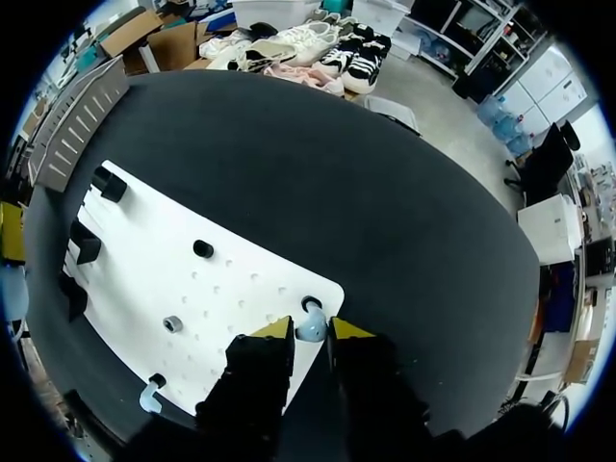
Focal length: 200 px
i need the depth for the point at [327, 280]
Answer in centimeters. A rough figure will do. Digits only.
13
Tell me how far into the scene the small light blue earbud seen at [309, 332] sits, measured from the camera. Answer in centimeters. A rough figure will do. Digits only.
9
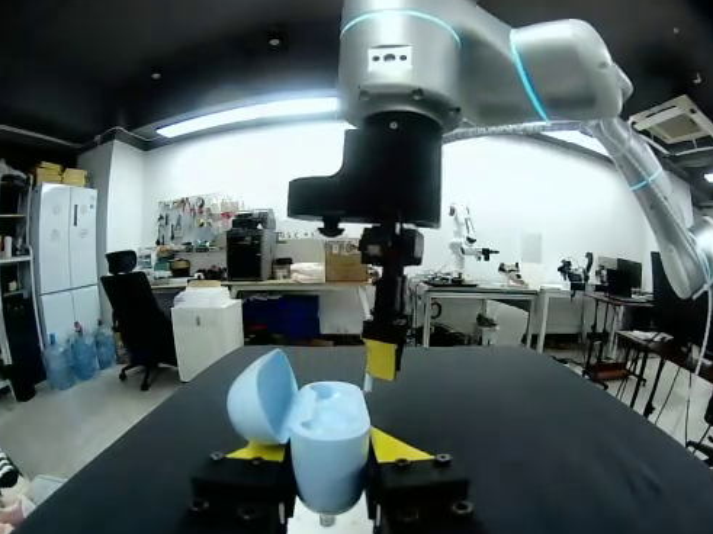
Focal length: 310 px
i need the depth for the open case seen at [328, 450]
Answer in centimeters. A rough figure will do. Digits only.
7
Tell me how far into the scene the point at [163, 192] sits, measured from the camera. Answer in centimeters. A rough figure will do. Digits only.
315
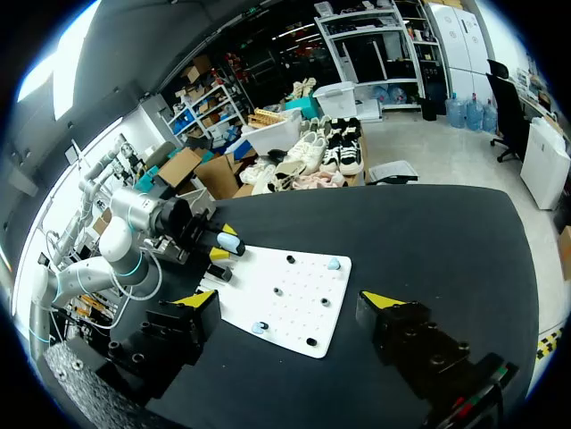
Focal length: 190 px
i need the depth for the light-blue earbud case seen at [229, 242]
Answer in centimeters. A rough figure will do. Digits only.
35
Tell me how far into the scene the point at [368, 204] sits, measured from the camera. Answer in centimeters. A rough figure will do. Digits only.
35
